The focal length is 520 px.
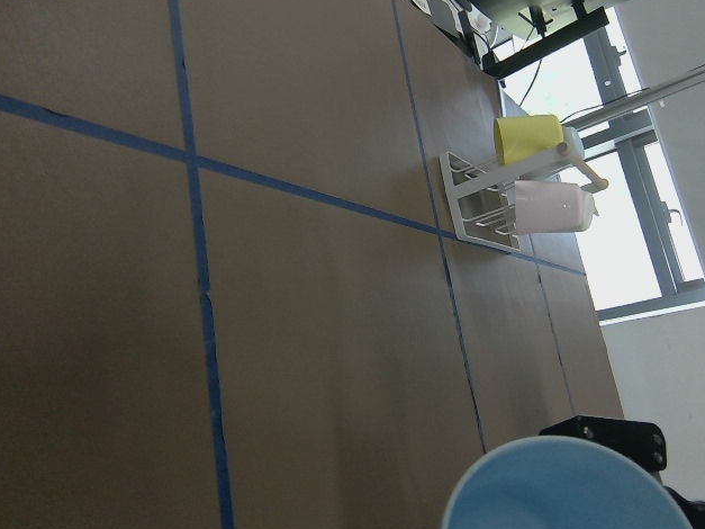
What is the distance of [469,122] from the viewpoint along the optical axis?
0.926 meters

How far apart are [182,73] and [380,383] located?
324 mm

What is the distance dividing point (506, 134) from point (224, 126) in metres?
0.441

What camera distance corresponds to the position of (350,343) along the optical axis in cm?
48.8

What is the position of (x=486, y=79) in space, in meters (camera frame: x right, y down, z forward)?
(0.278, -0.384, 1.086)

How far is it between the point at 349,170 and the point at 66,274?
0.329 metres

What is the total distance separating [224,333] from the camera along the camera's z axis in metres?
0.374

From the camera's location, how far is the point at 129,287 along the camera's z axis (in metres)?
0.326

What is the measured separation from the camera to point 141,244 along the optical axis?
0.340 m

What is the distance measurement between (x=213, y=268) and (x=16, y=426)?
16.0cm

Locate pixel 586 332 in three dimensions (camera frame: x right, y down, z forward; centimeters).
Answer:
(53.3, 15.5, 118.9)

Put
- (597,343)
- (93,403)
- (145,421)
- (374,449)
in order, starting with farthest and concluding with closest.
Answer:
(597,343)
(374,449)
(145,421)
(93,403)

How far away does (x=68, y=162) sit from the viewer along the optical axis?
1.034 ft

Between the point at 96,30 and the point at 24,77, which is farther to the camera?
the point at 96,30

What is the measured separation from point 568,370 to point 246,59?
0.833 meters

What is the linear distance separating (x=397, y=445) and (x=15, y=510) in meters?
0.333

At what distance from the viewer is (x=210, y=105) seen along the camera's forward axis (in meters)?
0.424

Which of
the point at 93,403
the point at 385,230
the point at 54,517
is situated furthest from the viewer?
the point at 385,230

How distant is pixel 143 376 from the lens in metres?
0.317

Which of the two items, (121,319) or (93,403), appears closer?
(93,403)

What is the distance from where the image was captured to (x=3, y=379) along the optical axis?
10.18 inches

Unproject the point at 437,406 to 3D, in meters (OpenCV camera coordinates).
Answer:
(0.096, 0.159, 0.584)
